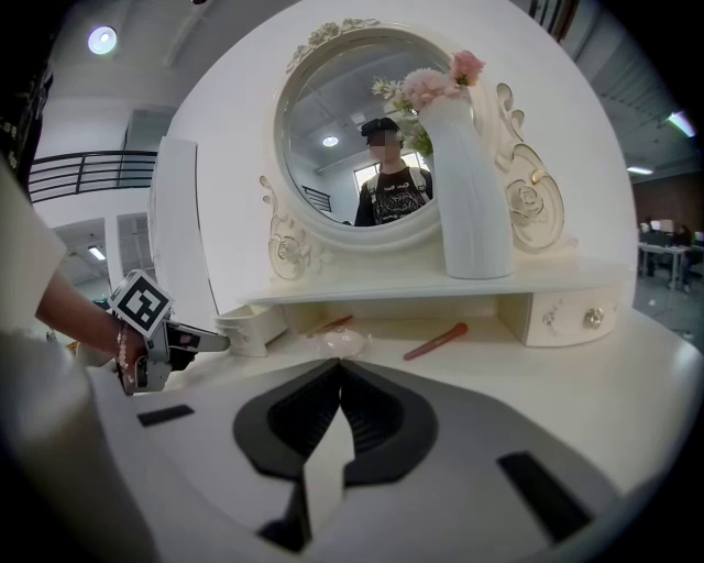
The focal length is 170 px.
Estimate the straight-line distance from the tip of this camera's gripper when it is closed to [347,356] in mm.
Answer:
116

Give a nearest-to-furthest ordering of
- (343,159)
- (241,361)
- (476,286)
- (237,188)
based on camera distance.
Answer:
1. (476,286)
2. (241,361)
3. (343,159)
4. (237,188)

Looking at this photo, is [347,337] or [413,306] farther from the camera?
[413,306]

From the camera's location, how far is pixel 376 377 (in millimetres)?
79

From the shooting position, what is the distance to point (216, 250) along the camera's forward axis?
0.675 meters

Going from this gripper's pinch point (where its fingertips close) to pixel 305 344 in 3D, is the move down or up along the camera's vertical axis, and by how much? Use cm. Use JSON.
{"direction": "down", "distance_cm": 6.3}

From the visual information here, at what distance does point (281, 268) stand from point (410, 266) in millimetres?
331

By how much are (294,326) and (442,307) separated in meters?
0.291

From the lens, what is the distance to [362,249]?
0.314m

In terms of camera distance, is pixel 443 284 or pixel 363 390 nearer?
pixel 363 390

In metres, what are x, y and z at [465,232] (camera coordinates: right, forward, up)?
(0.139, 0.169, 0.057)

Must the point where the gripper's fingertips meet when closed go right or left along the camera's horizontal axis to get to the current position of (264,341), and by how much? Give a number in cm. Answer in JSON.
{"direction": "left", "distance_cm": 14.1}

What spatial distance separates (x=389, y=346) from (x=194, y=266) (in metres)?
1.061

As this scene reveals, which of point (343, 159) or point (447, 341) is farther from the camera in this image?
point (343, 159)

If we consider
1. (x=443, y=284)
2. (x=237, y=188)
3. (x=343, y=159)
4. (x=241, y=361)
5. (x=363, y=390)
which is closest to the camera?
(x=363, y=390)

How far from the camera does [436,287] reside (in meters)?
0.186

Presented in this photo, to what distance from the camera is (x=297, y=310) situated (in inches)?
13.19

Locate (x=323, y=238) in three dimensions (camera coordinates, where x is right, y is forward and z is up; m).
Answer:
(-0.052, 0.346, 0.092)

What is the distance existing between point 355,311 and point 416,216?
0.740ft

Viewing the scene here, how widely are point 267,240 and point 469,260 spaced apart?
19.26 inches

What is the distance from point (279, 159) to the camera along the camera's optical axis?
14.10 inches

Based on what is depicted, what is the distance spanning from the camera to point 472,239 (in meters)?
0.164

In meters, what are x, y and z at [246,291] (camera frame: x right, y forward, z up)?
(-0.395, 0.590, -0.043)

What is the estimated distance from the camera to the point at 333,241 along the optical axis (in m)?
0.337

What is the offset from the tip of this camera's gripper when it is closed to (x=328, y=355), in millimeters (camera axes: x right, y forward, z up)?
(-20, 108, -49)

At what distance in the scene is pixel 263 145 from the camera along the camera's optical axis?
361mm

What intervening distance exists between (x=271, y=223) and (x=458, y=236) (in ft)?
1.417
